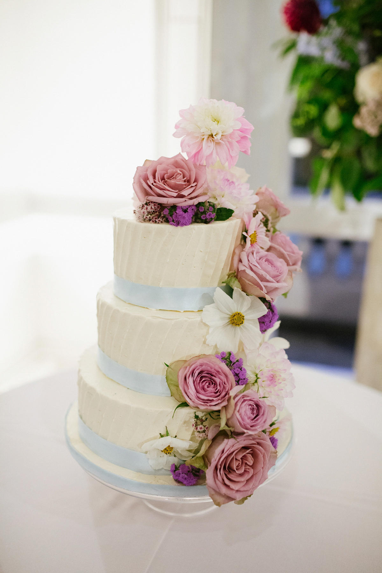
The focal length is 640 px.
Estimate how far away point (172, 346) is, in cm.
79.2
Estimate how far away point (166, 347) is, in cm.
79.4
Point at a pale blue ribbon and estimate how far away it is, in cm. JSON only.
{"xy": [165, 295], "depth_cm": 80.0}
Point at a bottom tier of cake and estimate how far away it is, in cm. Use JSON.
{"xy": [139, 478], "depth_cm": 80.1}
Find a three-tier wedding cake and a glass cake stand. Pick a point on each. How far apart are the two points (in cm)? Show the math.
Three-tier wedding cake: at (192, 328), depth ≈ 78.6 cm
Glass cake stand: at (158, 492), depth ≈ 77.9 cm
Difference in the image plane ≈ 20.6 cm
Depth difference = 78.6 − 77.9 = 0.7 cm
Total distance = √(difference in the image plane² + depth difference²) = √(20.6² + 0.7²) = 20.6 cm
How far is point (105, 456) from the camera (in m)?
0.840
